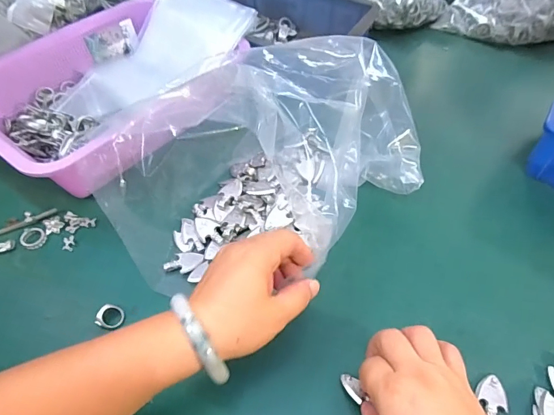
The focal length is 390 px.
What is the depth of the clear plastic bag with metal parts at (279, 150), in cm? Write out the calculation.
Opposite edges: (121, 241), (407, 98)
Physical size ≈ 31.9 cm
Apparent size = √((407 − 121)² + (241 − 98)²) = 320 px
Distance from the camera = focal length × physical size / apparent size = 390 × 31.9 / 320 = 38.9 cm
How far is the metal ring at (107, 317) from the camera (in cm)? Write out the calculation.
Opposite edges: (94, 317), (125, 317)
Physical size ≈ 2.8 cm
Apparent size = 125 − 94 = 31 px
Distance from the camera = focal length × physical size / apparent size = 390 × 2.8 / 31 = 35.2 cm
